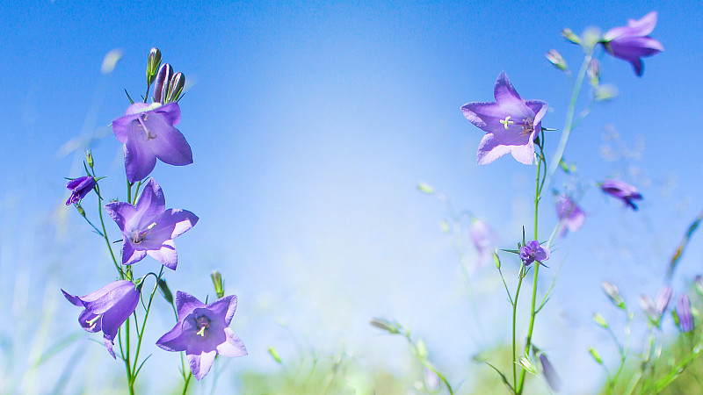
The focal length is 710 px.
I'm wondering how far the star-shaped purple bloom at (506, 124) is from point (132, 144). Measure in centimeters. 10.3 centimeters
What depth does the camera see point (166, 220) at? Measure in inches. 7.3 inches
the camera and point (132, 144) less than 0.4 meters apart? yep
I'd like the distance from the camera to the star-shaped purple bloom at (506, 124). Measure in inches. 8.0 inches
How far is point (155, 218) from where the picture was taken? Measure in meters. 0.185 meters
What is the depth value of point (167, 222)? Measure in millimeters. 184 millimeters
